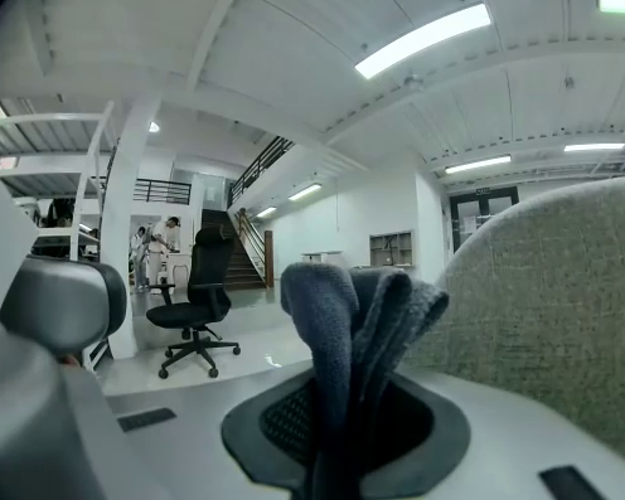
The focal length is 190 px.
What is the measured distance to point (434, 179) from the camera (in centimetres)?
355.2

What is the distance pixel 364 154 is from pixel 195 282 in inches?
135.21

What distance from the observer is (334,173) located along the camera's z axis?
167.28 inches

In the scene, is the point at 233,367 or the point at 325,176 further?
the point at 325,176

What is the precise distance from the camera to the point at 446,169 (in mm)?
2794

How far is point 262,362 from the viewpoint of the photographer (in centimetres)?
136.8

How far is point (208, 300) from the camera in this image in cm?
134.5

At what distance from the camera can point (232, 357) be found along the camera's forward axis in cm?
143.8

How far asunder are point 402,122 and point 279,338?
132.11 inches

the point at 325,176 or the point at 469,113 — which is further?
the point at 325,176

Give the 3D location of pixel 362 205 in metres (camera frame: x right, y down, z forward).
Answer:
(0.990, -0.913, 3.763)

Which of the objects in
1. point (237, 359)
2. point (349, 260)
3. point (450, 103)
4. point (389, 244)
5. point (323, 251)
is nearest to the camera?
point (237, 359)

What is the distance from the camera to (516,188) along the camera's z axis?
2860mm

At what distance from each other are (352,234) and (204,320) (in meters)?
3.21

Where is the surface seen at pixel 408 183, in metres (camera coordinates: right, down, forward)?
(1.631, -1.204, 2.983)

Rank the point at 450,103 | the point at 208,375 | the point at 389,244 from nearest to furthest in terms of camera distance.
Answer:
the point at 208,375 < the point at 450,103 < the point at 389,244

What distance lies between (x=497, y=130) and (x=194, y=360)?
4.85 meters

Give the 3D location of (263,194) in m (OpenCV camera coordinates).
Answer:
(-1.355, -1.527, 5.282)

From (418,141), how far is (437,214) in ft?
5.19

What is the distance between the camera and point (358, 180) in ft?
12.68

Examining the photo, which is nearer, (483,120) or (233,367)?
(233,367)

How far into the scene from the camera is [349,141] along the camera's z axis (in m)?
3.08

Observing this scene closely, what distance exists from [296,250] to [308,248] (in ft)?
1.68
